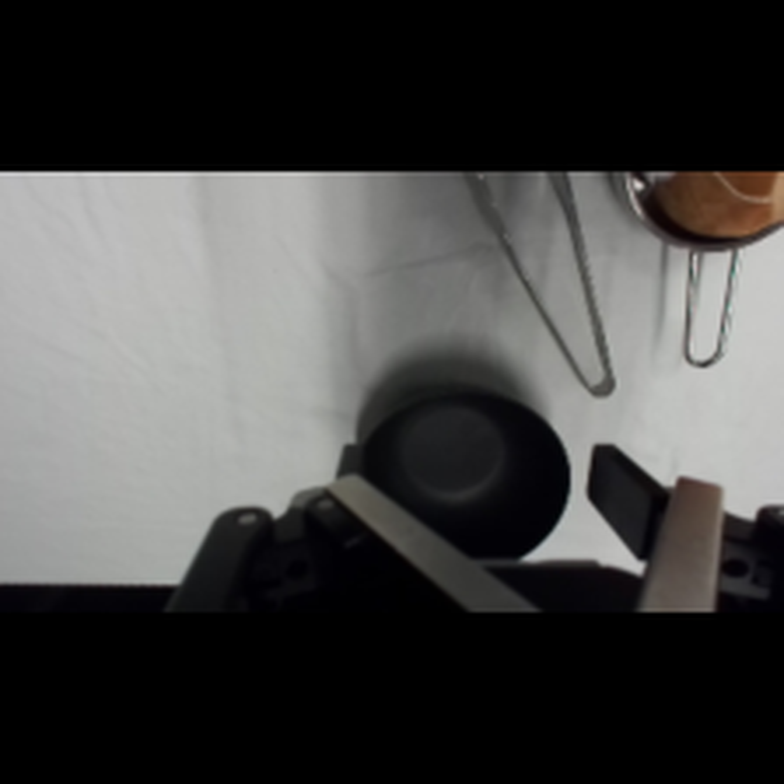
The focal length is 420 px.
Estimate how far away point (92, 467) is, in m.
0.414
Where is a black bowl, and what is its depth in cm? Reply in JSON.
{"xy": [488, 474], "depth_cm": 39.7}
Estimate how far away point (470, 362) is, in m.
0.362
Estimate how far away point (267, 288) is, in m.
0.343
